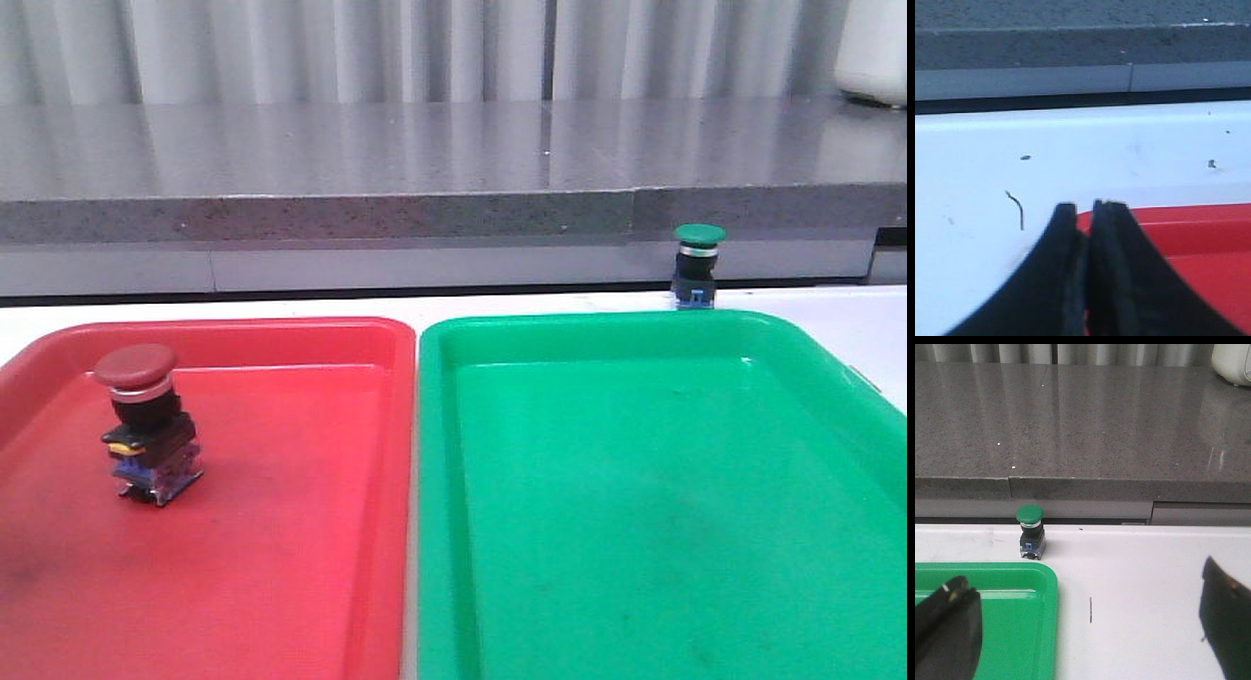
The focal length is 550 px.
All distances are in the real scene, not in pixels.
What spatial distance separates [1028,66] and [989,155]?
0.08 m

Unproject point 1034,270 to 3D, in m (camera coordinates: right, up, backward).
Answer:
(-0.008, -0.016, -0.091)

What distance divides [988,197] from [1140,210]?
0.12 m

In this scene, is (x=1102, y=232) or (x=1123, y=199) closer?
(x=1102, y=232)

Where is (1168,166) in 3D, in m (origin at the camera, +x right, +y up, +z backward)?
(0.067, 0.001, -0.432)

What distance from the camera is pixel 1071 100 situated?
0.47 metres

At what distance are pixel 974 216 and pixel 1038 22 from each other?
0.15m

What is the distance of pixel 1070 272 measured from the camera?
0.308ft

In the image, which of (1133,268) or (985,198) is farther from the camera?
(985,198)

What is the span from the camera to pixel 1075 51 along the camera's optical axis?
0.40 metres

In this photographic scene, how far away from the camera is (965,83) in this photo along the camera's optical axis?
17.12 inches

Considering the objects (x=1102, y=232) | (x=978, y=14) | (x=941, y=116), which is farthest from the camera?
(x=941, y=116)

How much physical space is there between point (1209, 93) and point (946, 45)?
0.23 metres

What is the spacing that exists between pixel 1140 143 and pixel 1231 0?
13.1 centimetres

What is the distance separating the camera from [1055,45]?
15.49 inches

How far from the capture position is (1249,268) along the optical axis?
0.39 m

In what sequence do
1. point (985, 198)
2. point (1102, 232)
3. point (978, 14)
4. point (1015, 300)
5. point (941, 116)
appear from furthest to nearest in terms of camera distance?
1. point (941, 116)
2. point (985, 198)
3. point (978, 14)
4. point (1102, 232)
5. point (1015, 300)

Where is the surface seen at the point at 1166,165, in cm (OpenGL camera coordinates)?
(6.6, 0.2, -43.3)

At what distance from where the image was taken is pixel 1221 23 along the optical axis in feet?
1.27

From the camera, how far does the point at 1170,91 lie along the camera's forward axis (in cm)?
47.1

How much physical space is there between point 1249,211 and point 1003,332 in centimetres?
32.6

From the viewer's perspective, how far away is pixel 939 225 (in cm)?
40.1

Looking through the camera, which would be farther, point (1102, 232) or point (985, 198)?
point (985, 198)
